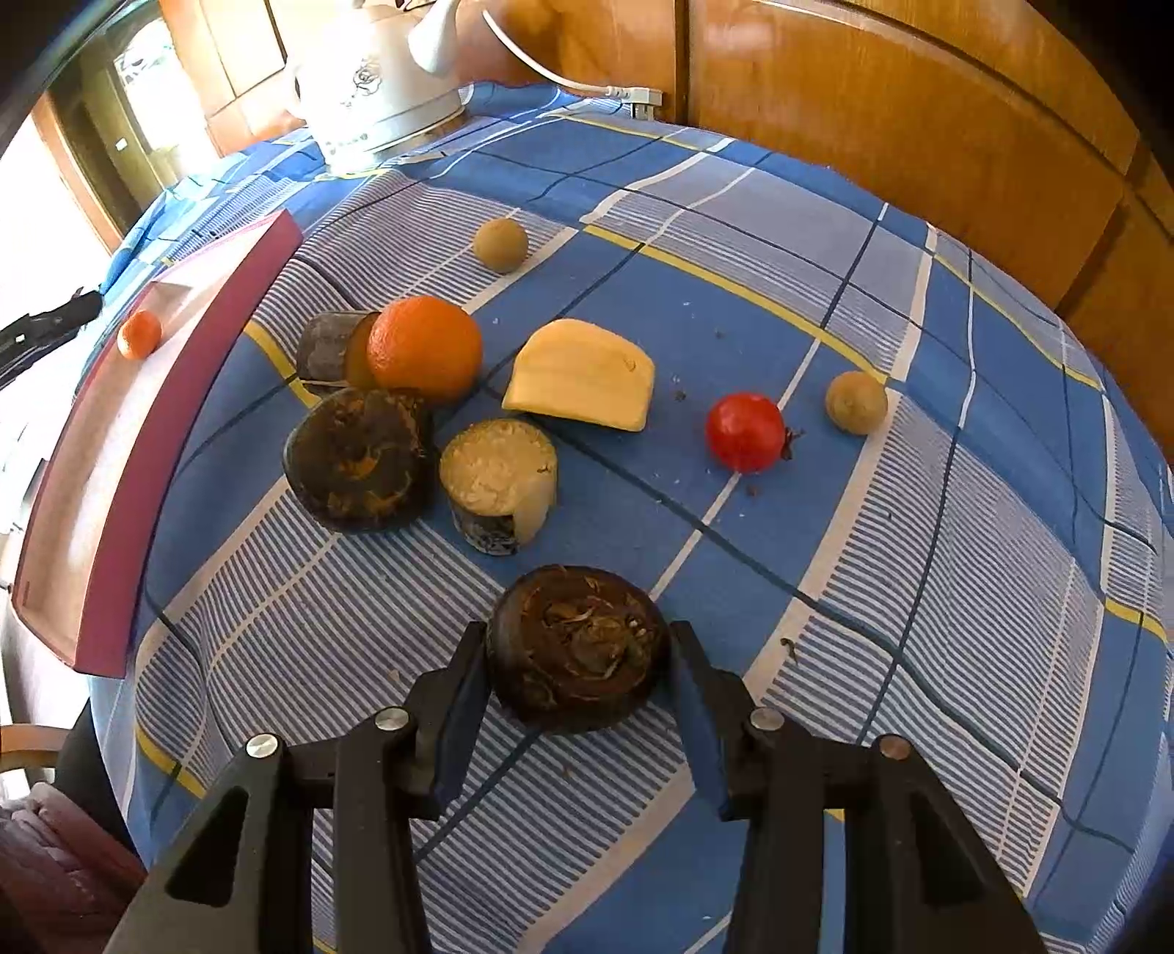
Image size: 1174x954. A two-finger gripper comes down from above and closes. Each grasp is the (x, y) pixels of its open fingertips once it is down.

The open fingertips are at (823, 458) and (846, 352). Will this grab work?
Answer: Yes

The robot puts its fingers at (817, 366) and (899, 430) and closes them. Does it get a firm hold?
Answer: Yes

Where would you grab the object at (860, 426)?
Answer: [[806, 371], [897, 446]]

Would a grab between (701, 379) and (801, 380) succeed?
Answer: No

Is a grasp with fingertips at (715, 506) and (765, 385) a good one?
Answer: Yes

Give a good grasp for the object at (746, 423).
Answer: [[677, 407], [814, 478]]

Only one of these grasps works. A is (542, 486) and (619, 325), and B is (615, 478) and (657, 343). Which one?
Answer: B

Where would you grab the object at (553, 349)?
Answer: [[501, 381], [676, 407]]

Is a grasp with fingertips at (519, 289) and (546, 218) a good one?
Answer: No

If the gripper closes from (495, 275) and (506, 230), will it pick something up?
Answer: Yes

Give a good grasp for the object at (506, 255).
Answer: [[431, 258], [577, 247]]

